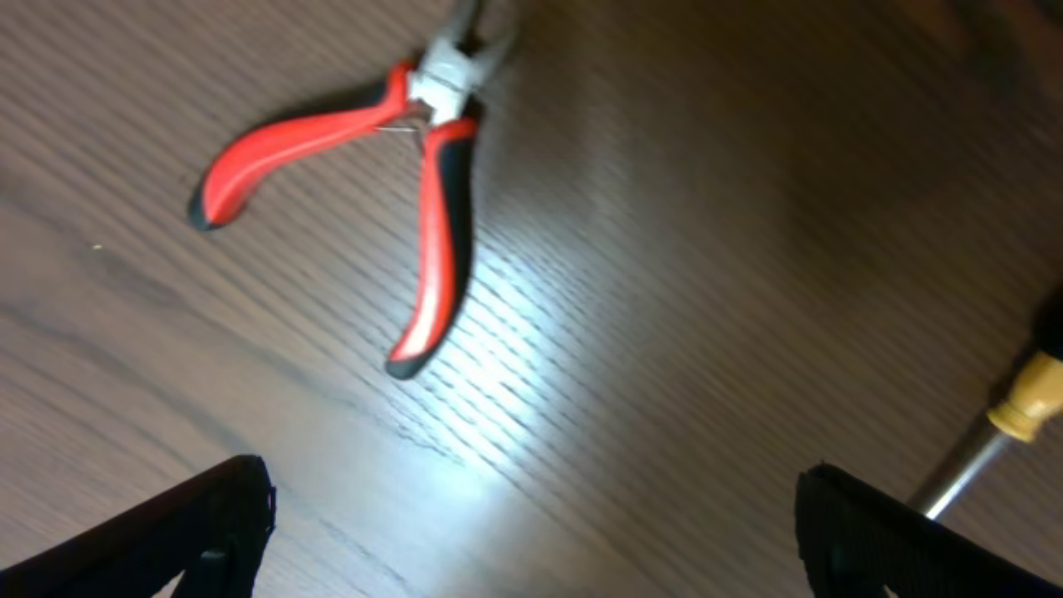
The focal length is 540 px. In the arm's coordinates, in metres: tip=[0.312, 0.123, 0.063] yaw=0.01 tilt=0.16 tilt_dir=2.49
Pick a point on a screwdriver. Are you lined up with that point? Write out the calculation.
Screwdriver: pixel (1009, 422)
Going straight down, the gripper lands at: (564, 323)
Offset right in the picture ≈ 0.124 m
Offset up in the picture ≈ -0.017 m
Picture right, in the arm's axes = (cos(yaw), sin(yaw)) = (cos(0.01), sin(0.01)) = (1.000, 0.010)
Picture up, in the arm's axes = (-sin(yaw), cos(yaw)) = (-0.010, 1.000)
Move = offset right · picture right + offset up · picture up = 0.124 · (1.000, 0.010) + (-0.017) · (-0.010, 1.000) = (0.124, -0.016) m
Goal = tip + move = (0.312, 0.123) + (0.124, -0.016) = (0.436, 0.107) m
Distance to move = √(0.124² + (-0.016)²) = 0.125 m
Lined up (within 0.02 m)? 0.125 ≥ 0.02, so no
